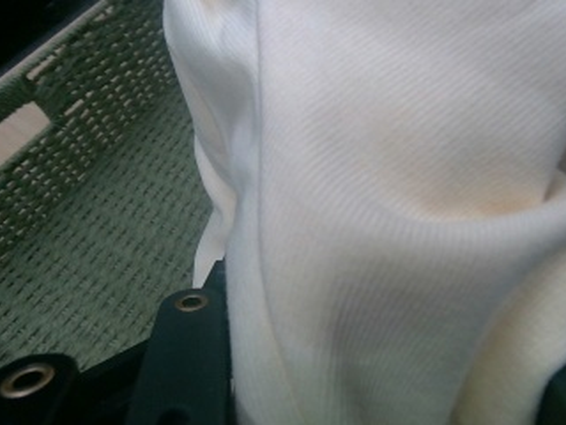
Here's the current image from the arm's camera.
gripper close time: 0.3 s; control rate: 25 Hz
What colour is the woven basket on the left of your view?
The woven basket is green.

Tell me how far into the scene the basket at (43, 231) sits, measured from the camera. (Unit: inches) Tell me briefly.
Its depth is about 14.0 inches.

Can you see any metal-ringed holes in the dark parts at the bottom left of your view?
Yes, there are metal-ringed holes in the dark parts at the bottom left.

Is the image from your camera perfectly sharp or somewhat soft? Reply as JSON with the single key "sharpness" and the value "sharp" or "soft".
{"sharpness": "soft"}

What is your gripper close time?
My gripper close time is 0.3 s.

